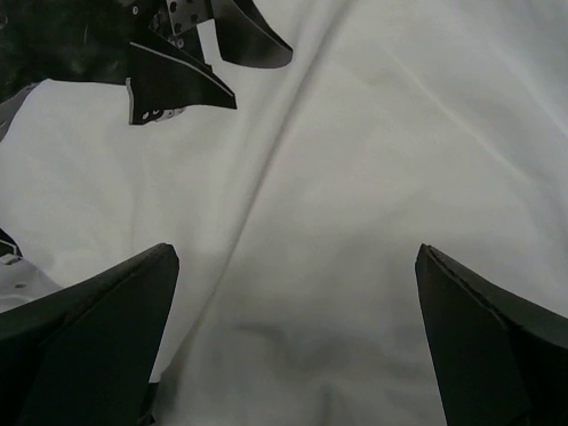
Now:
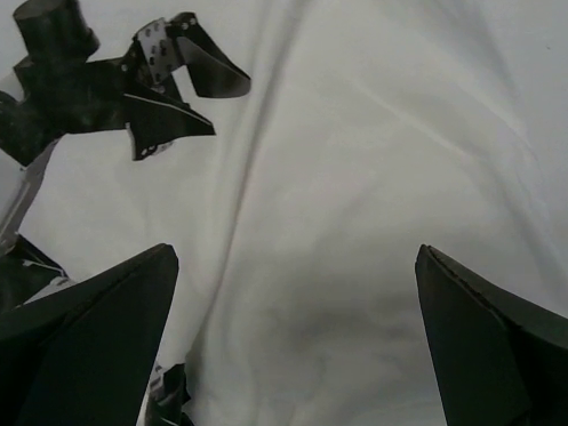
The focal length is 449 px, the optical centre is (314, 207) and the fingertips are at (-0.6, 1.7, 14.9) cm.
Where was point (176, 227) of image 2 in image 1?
[172, 212]
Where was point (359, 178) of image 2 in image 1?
[398, 186]
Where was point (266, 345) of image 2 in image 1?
[261, 370]
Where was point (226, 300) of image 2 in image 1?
[220, 311]
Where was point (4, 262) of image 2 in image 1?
out of view
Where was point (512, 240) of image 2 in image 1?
[562, 279]
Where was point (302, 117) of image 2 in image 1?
[345, 104]
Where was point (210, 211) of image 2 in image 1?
[218, 200]
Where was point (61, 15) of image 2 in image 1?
out of view
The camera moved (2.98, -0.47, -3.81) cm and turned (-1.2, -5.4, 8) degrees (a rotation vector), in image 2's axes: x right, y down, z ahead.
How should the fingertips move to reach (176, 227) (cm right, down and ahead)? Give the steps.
In image 1: (172, 212)
Lens distortion: small
Corrected for the turn = (172, 212) rotated by (1.2, 5.4, -8) degrees = (219, 219)
Parallax in x = 219 - 176 = 43 px
Pixels from centre = 219 - 314 = -95 px
Depth = (focal length * move right - pixels from centre * move ahead) / parallax = (449 * 2.98 - (-95) * (-3.81)) / 43 = (1338.02 - 361.95) / 43 = 976.07 / 43 = 22.7 cm
Right of the camera = (x - centre x) * depth / focal length = (176 - 314) * 22.7 / 449 = -7.0 cm
Down from the camera = (y - centre y) * depth / focal length = (227 - 207) * 22.7 / 449 = 1.0 cm
From the fingertips = (right, down, depth) - fingertips = (-7.0, 1.0, 22.7) - (-0.6, 1.7, 14.9) = (-6.4, -0.7, 7.8) cm
Would closing now pinch that exact spot? no
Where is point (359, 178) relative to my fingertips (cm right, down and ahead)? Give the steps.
In image 1: (398, 186)
Lens distortion: small
Corrected for the turn = (398, 186) rotated by (1.2, 5.4, -8) degrees = (438, 161)
Parallax in x = 438 - 359 = 79 px
Pixels from centre = 438 - 314 = 124 px
Depth = (focal length * move right - pixels from centre * move ahead) / parallax = (449 * 2.98 - 124 * (-3.81)) / 79 = (1338.02 - (-472.44)) / 79 = 1810.46 / 79 = 22.9 cm
Right of the camera = (x - centre x) * depth / focal length = (359 - 314) * 22.9 / 449 = 2.3 cm
Down from the camera = (y - centre y) * depth / focal length = (178 - 207) * 22.9 / 449 = -1.5 cm
From the fingertips = (right, down, depth) - fingertips = (2.3, -1.5, 22.9) - (-0.6, 1.7, 14.9) = (2.9, -3.2, 8.0) cm
Would closing now pinch that exact spot? no
